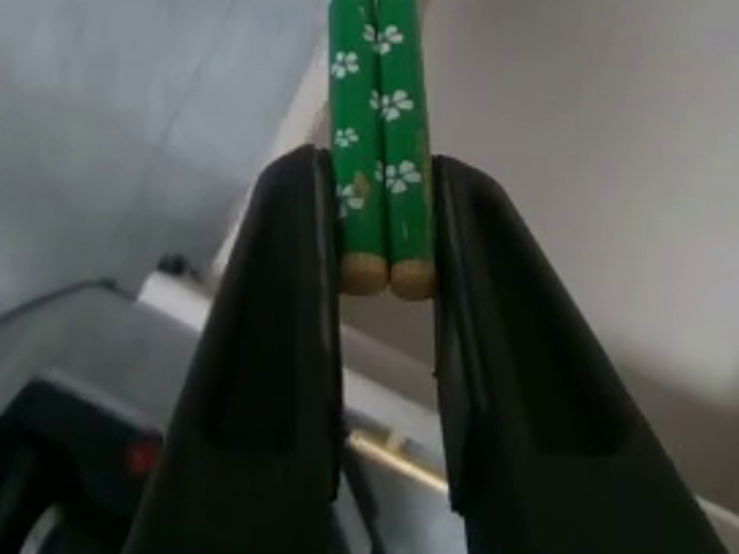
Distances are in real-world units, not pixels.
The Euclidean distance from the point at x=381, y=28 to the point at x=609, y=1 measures 59 centimetres.
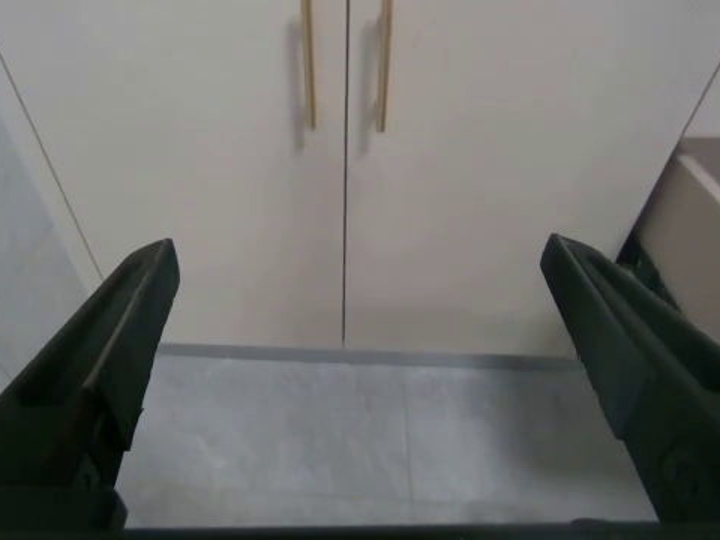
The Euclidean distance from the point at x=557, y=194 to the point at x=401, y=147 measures 23 centimetres.
